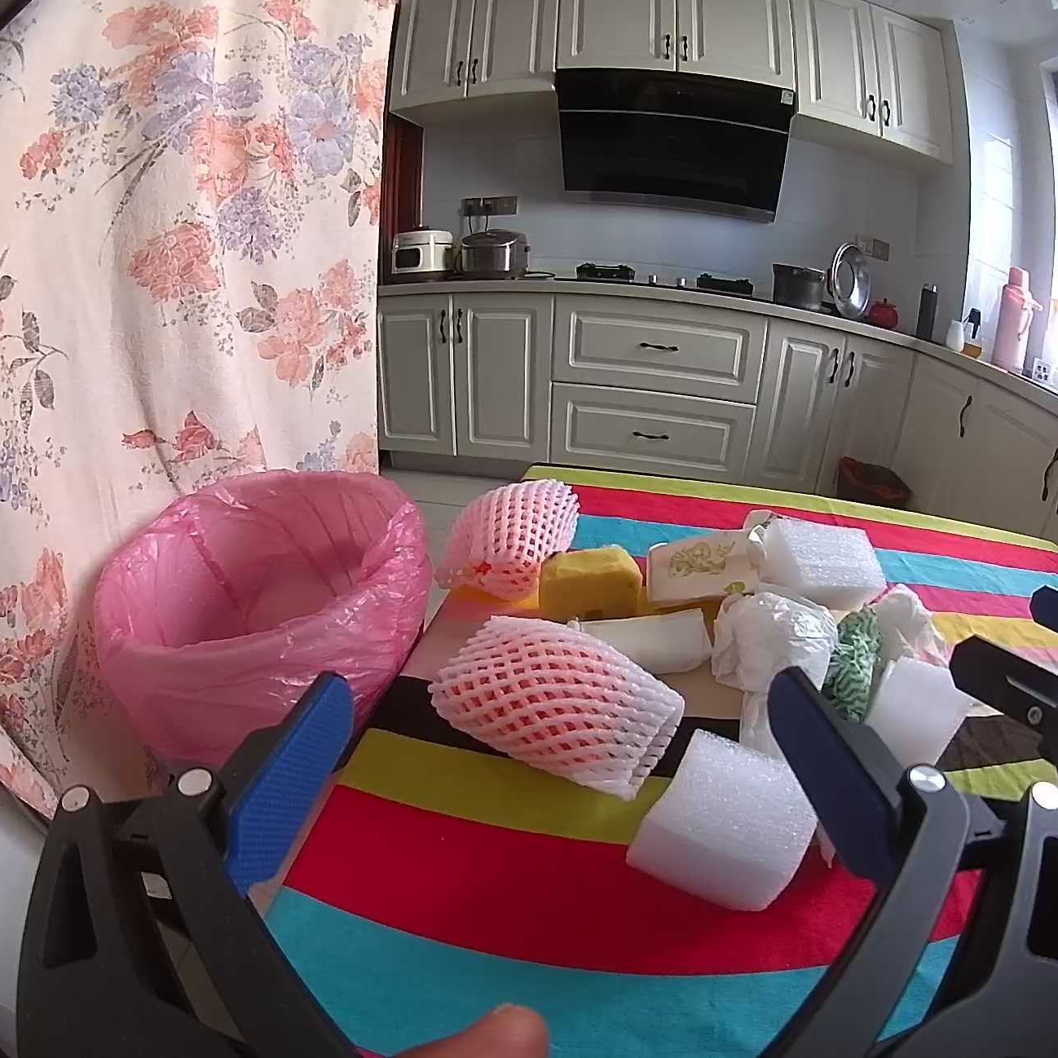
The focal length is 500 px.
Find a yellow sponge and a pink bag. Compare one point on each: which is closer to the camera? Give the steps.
Yellow sponge: pixel (592, 584), depth ≈ 32.3 cm
Pink bag: pixel (266, 581), depth ≈ 41.0 cm
Comparison: 32.3 < 41.0
Answer: yellow sponge
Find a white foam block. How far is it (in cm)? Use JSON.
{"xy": [728, 835], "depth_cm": 15.7}
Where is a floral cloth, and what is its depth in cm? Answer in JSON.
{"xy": [212, 246], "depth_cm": 29.4}
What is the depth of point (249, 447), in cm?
40.3
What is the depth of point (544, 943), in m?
0.162
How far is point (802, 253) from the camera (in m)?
1.742
